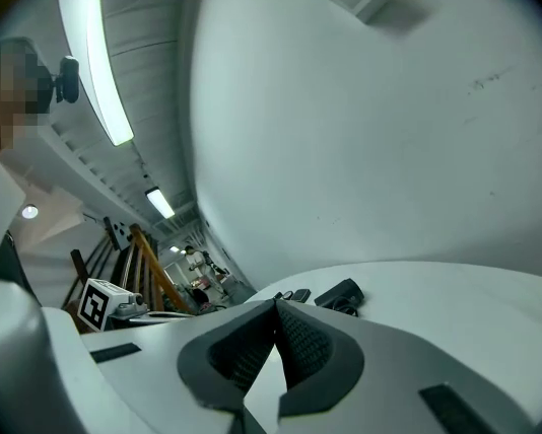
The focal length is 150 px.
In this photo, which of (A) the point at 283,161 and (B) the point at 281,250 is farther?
(B) the point at 281,250

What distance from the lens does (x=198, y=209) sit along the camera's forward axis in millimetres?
3782

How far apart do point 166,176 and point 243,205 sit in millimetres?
1999

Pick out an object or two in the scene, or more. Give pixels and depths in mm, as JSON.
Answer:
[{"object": "dryer", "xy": [341, 296], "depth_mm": 322}]

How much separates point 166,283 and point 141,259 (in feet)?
2.096

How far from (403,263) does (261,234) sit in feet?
3.032

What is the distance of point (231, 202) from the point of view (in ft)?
4.335

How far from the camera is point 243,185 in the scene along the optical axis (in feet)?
3.207

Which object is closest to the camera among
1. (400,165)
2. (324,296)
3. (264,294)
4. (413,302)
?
(413,302)

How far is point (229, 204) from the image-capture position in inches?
55.31

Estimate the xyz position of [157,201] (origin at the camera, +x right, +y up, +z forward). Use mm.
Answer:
(-1799, 270, 2154)

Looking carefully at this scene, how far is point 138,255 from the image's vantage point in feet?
6.499

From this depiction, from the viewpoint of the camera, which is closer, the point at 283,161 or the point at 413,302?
the point at 413,302

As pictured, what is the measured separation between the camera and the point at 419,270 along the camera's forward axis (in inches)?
10.92

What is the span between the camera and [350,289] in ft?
1.065

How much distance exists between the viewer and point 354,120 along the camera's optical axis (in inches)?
12.22

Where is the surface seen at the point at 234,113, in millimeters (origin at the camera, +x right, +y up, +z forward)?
(-178, 507, 669)

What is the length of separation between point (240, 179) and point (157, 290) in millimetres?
2442
